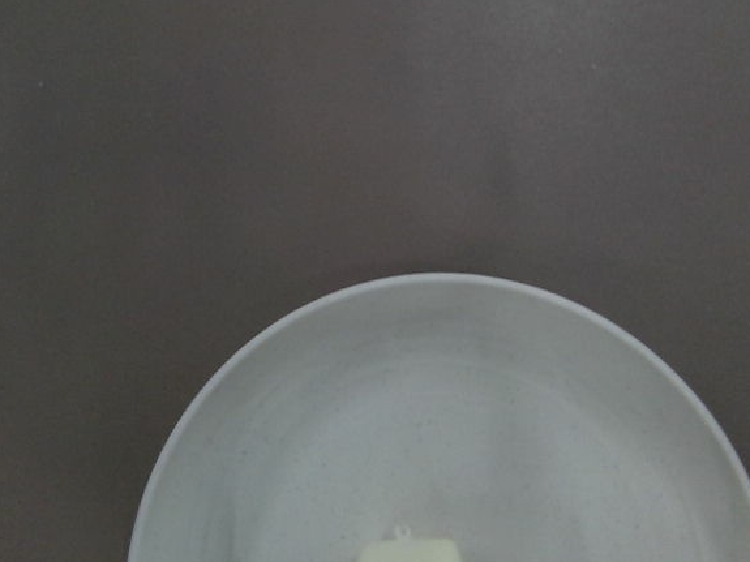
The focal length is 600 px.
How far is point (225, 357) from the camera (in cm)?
22.4
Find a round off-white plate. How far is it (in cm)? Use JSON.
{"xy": [470, 408], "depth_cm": 21.1}
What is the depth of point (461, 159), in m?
0.233
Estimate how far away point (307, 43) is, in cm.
24.5
